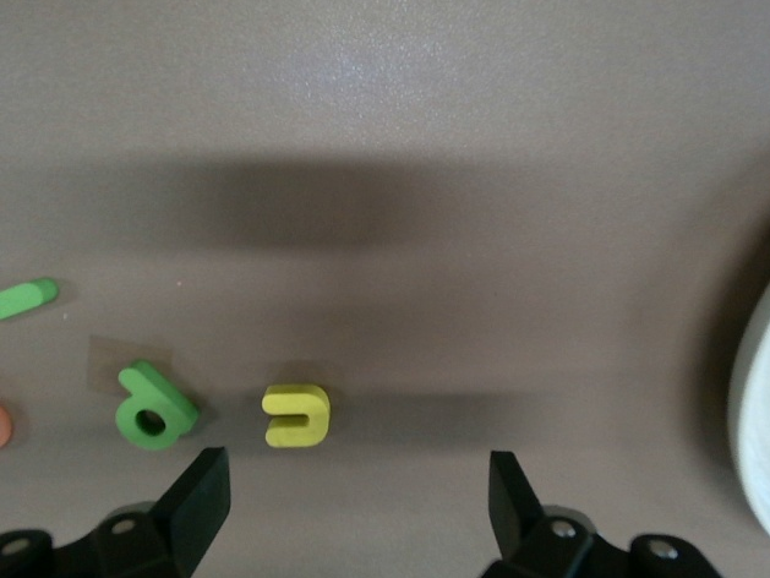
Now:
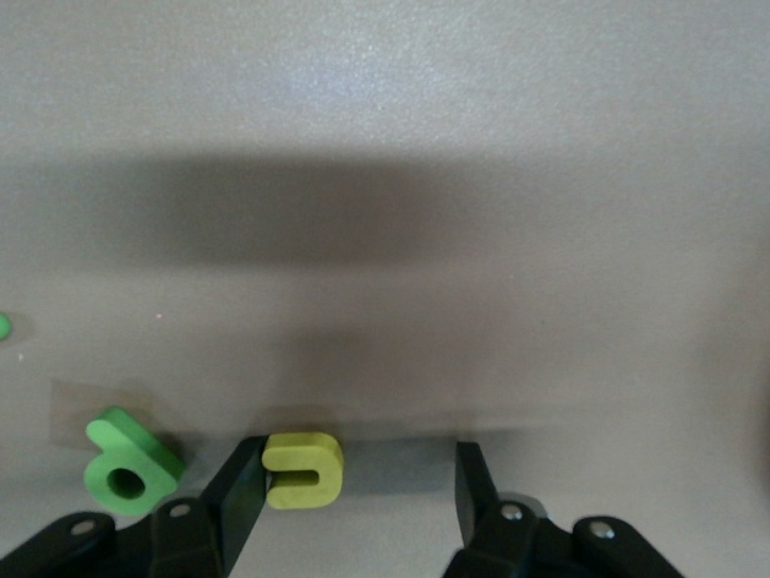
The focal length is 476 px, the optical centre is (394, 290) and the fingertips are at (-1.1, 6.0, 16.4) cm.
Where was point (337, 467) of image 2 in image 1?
[324, 412]
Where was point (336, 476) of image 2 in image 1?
[323, 420]
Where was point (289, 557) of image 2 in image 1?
[284, 490]
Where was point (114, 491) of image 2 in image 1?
[140, 429]
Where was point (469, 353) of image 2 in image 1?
[436, 321]
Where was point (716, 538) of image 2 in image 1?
[648, 483]
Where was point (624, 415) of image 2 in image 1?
[567, 376]
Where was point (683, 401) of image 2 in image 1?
[616, 363]
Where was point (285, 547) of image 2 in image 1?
[281, 482]
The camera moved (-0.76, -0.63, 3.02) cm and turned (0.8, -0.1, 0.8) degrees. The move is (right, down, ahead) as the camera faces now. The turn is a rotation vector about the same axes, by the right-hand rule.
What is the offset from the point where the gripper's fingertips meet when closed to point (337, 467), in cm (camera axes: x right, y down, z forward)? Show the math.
Match in image 1: (324, 412)
Lens distortion: small
Corrected for the turn = (324, 412) rotated by (-0.8, 0.1, -0.8) degrees = (326, 420)
Disparity in y = 420 - 467 = -47 px
Pixels from centre = 420 - 290 = 130 px
Depth = (focal length * move down - pixels from centre * move ahead) / disparity = (476 * (-0.63) - 130 * 3.02) / (-47) = (-299.88 - 392.6) / (-47) = -692.48 / (-47) = 14.7 cm
Right of the camera = (x - centre x) * depth / focal length = (337 - 394) * 14.7 / 476 = -1.8 cm
Down from the camera = (y - centre y) * depth / focal length = (467 - 290) * 14.7 / 476 = 5.5 cm
From the fingertips = (right, down, depth) - fingertips = (-1.8, 5.5, 14.7) - (-1.1, 6.0, 16.4) = (-0.7, -0.5, -1.7) cm
Would the fingertips close on that exact spot? yes
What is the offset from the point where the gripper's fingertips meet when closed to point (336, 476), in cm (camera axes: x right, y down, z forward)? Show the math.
Match in image 1: (323, 420)
Lens distortion: small
Corrected for the turn = (323, 420) rotated by (-0.8, 0.1, -0.8) degrees = (325, 428)
Disparity in y = 428 - 476 = -48 px
Pixels from centre = 428 - 290 = 138 px
Depth = (focal length * move down - pixels from centre * move ahead) / disparity = (476 * (-0.63) - 138 * 3.02) / (-48) = (-299.88 - 416.76) / (-48) = -716.64 / (-48) = 14.9 cm
Right of the camera = (x - centre x) * depth / focal length = (336 - 394) * 14.9 / 476 = -1.8 cm
Down from the camera = (y - centre y) * depth / focal length = (476 - 290) * 14.9 / 476 = 5.8 cm
From the fingertips = (right, down, depth) - fingertips = (-1.8, 5.8, 14.9) - (-1.1, 6.0, 16.4) = (-0.7, -0.2, -1.5) cm
Would the fingertips close on that exact spot? yes
